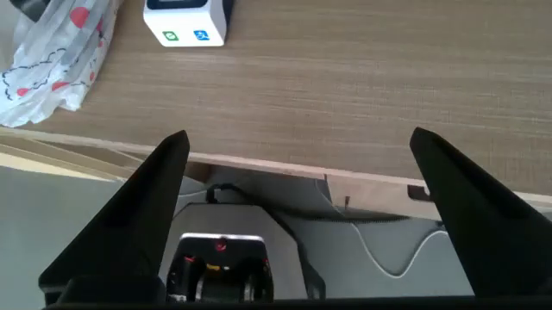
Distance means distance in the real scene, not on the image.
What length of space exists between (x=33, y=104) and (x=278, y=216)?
733 mm

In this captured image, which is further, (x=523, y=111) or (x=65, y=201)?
(x=65, y=201)

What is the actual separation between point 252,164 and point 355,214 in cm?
78.3

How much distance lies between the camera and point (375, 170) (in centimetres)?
31.8

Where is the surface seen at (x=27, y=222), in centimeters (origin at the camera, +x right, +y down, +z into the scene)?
(-107.7, 30.8, 121.5)

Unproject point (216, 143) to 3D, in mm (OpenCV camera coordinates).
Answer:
(-75, -11, 358)

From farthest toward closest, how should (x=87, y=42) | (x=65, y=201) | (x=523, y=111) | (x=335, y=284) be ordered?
(x=65, y=201) > (x=335, y=284) > (x=87, y=42) > (x=523, y=111)

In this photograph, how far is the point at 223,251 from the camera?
832 mm

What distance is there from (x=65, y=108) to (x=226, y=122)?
0.814ft

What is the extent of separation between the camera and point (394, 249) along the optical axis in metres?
0.99

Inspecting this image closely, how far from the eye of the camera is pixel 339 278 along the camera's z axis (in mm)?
990

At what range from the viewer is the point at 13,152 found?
74.7 cm

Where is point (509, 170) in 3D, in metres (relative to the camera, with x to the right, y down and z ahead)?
(0.248, 0.019, 0.296)

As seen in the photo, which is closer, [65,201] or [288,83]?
[288,83]

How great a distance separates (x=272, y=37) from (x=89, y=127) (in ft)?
0.95

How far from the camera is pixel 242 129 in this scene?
357 millimetres

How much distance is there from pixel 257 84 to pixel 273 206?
2.266 ft

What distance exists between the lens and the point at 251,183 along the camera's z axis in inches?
41.12

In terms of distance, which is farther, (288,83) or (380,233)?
(380,233)

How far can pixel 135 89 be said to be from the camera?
404mm

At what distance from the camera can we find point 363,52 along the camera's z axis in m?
0.36

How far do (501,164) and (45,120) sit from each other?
0.60 meters

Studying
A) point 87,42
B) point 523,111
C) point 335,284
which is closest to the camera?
point 523,111
